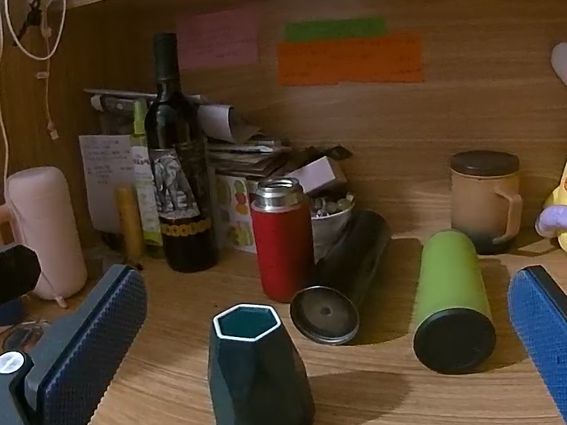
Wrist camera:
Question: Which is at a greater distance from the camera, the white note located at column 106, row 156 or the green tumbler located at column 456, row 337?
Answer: the white note

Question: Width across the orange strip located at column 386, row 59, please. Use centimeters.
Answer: About 6.2 cm across.

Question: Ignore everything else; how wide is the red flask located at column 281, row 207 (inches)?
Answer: Probably around 2.3 in.

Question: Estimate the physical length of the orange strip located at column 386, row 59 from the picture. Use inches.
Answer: 8.2 in.

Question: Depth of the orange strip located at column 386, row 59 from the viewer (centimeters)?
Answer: 58.3 cm or so.

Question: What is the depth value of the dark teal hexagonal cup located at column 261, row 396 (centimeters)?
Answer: About 23.7 cm from the camera.

